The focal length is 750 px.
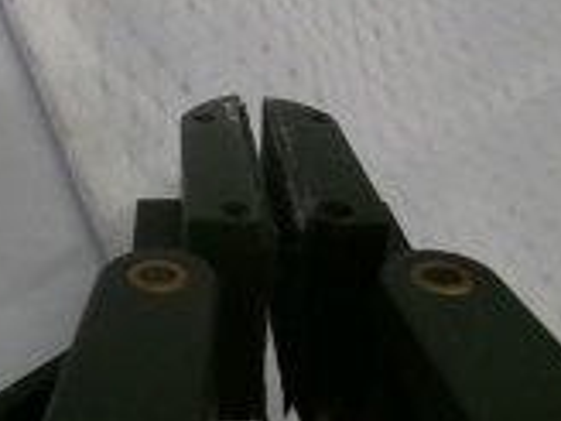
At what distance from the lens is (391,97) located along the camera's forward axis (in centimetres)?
17.2

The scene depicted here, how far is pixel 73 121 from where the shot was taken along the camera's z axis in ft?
0.41

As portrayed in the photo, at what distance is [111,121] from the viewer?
0.426 ft

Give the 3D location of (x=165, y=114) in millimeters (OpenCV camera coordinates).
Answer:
(-21, -17, 132)

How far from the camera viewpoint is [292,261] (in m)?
0.08

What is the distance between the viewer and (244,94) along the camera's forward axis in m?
0.15

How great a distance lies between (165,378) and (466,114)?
0.14 metres

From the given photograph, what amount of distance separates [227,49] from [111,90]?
1.14 inches

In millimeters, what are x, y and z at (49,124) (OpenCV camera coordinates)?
(-40, -15, 124)

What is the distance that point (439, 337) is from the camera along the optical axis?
67 mm

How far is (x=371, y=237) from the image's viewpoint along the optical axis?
8.0cm

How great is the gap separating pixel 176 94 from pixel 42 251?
1.54 inches

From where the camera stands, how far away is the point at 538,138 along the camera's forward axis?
0.642ft

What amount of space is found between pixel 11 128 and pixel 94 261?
0.087 feet

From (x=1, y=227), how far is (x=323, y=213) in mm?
60

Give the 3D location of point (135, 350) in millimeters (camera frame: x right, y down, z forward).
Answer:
(-13, 12, 64)

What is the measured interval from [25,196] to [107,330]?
2.37 inches

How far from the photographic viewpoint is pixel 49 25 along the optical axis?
12.8 cm
